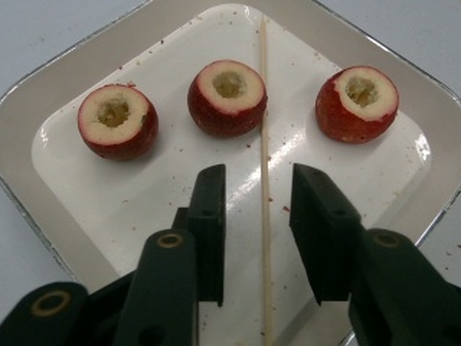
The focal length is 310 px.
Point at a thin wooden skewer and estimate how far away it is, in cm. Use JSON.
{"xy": [267, 287], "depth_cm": 11.0}
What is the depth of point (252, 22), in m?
0.161
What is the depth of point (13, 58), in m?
0.153
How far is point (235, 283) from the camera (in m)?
0.111
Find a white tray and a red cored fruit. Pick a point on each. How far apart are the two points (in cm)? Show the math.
White tray: pixel (95, 203), depth ≈ 12.1 cm
Red cored fruit: pixel (117, 111), depth ≈ 12.5 cm
Offset in the image plane ≈ 3.7 cm
Depth offset = 12.5 - 12.1 = 0.4 cm
Distance = sqrt(offset in the image plane^2 + depth offset^2) = sqrt(3.7^2 + 0.4^2) = 3.7 cm
